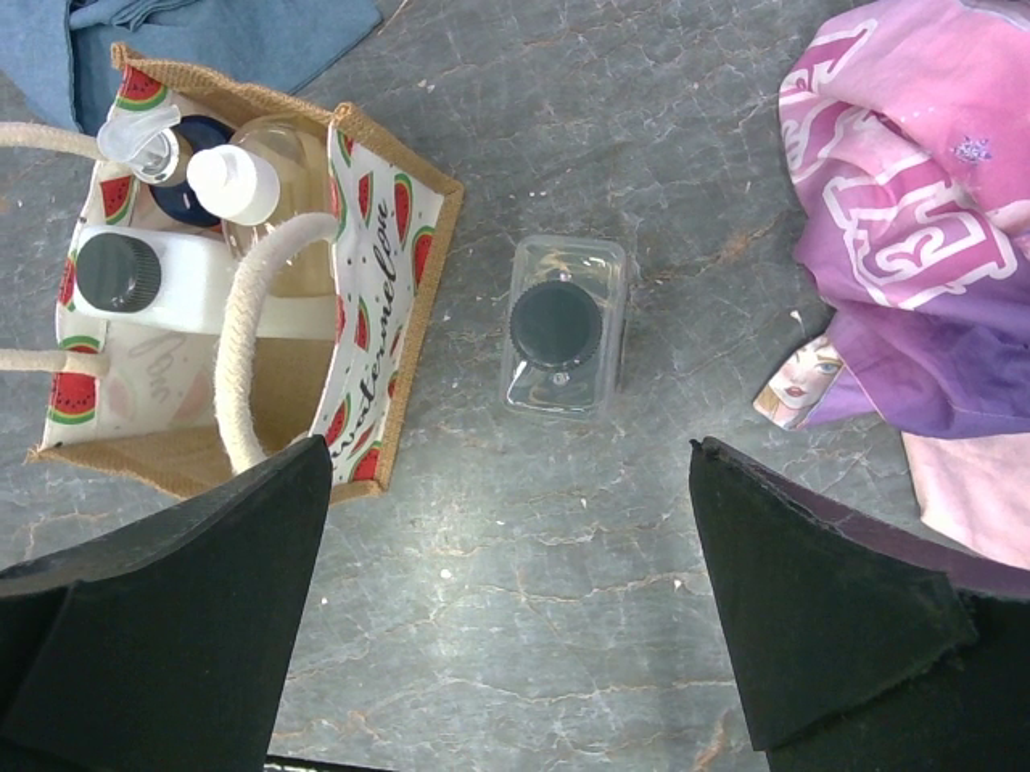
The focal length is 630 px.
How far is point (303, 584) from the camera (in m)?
0.132
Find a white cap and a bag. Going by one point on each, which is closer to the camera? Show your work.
White cap: at (234, 184), depth ≈ 26.0 cm
Bag: at (137, 390), depth ≈ 37.4 cm
Depths: 26.0 < 37.4
Answer: white cap
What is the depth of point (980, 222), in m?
0.309
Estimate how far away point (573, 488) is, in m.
0.420
